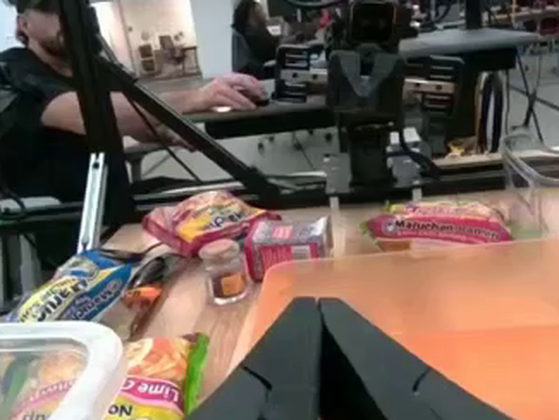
1. If you measured straight from the surface at <219, 197> to the surface at <496, 179> with a ruler, what would you get?
A: 14 inches
B: 23 inches
A
2. From the camera's point of view, is the surface at <411, 241> or the surface at <219, 197> farther away?
A: the surface at <411, 241>
B: the surface at <219, 197>
B
3. Distance, the surface at <119, 11> to the surface at <284, 395>?
A: 586 inches
B: 203 inches
C: 412 inches
D: 289 inches
B
4. depth of the surface at <496, 179>
A: 11 inches
B: 30 inches
C: 18 inches
B
5. The surface at <284, 395>: more than 7 inches from the lens or not?
A: Yes
B: No
B
